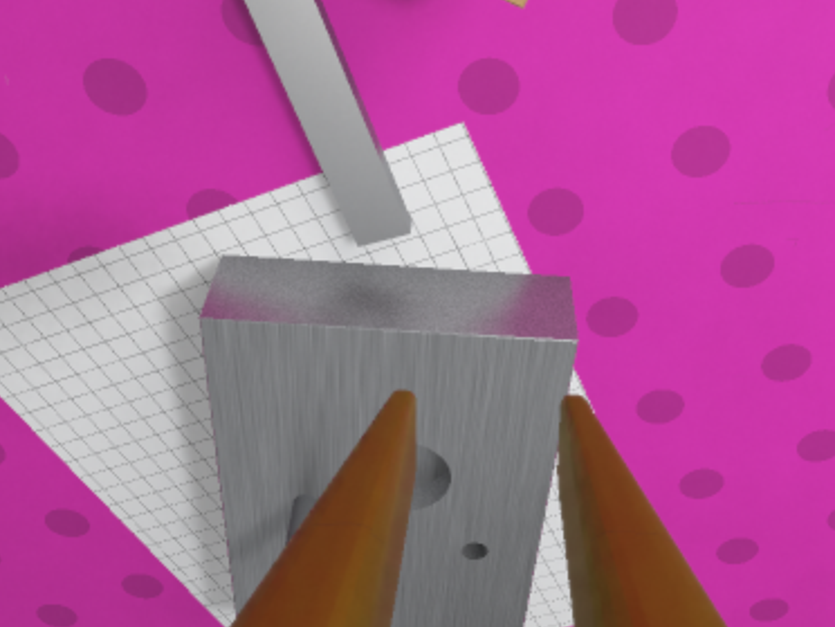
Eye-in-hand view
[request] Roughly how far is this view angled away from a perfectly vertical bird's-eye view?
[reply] 39 deg
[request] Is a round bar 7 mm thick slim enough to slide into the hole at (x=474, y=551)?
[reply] yes
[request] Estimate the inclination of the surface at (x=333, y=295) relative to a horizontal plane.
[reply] 90 deg
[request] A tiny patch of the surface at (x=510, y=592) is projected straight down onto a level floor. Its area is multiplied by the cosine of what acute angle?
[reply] 0 deg
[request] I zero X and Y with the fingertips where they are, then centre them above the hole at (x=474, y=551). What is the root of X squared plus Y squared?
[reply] 200 mm
